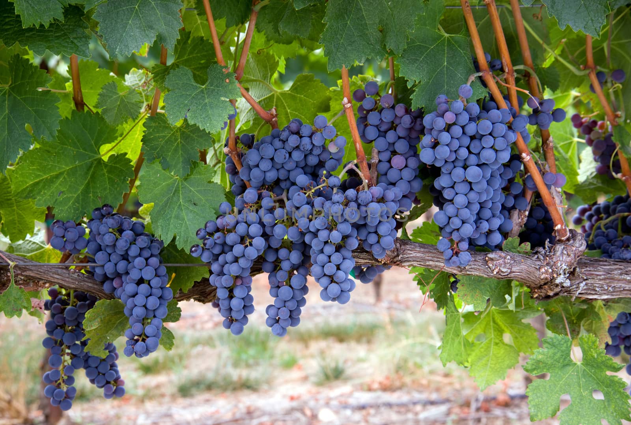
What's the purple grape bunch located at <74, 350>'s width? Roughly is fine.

7 centimetres.

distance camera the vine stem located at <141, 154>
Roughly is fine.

76 centimetres.

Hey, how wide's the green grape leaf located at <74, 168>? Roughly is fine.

10 centimetres.

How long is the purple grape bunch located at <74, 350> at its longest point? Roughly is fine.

18 centimetres.

